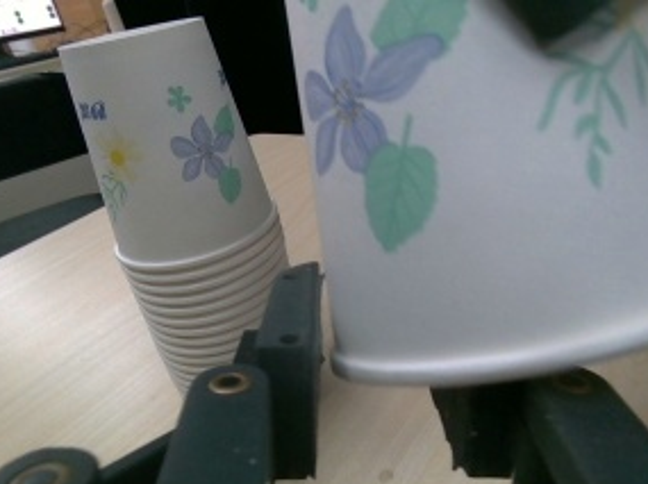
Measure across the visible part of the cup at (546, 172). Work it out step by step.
True span ≈ 4.5 cm
Edges: (529, 34), (571, 365)
Span in the image = sqrt((571 - 529)^2 + (365 - 34)^2) = 334 px
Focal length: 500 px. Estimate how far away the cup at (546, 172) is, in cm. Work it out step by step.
Distance from the camera = focal length * true span / span in the image = 500 * 4.5 / 334 = 6.7 cm
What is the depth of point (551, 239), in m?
0.066
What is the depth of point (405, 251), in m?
0.074
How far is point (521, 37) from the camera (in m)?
0.066
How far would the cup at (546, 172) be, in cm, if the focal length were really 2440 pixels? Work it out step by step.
Distance from the camera = focal length * true span / span in the image = 2440 * 4.5 / 334 = 32.9 cm
